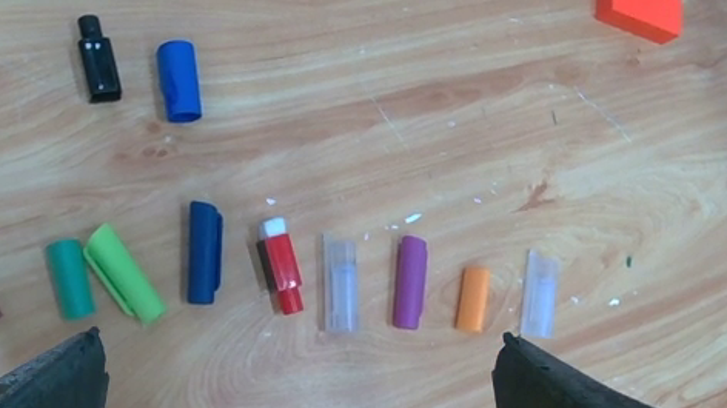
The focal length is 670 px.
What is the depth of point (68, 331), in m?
0.259
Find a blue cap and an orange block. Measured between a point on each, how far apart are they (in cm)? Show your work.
Blue cap: at (174, 56), depth ≈ 27.2 cm
Orange block: at (638, 6), depth ≈ 36.7 cm
Difference across the image ≈ 24.5 cm
Depth difference = 36.7 − 27.2 = 9.5 cm
Straight-line distance = √(difference across the image² + depth difference²) = √(24.5² + 9.5²) = 26.3 cm
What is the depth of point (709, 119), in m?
0.394
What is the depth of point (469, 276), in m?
0.318
